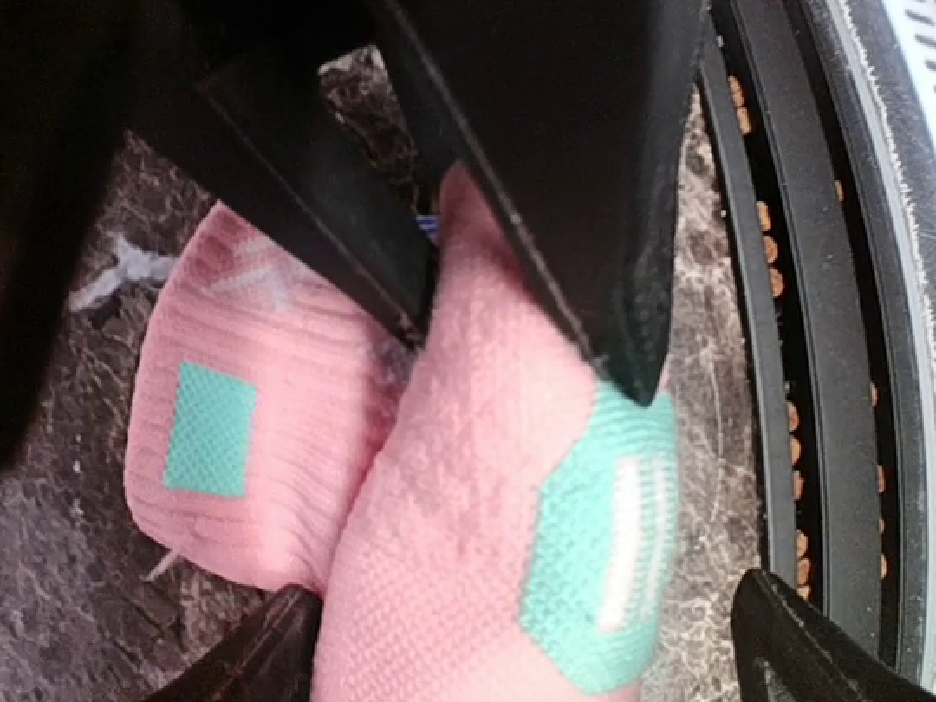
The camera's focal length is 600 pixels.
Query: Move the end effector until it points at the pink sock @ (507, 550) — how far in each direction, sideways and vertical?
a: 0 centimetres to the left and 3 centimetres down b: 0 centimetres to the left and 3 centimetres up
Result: b
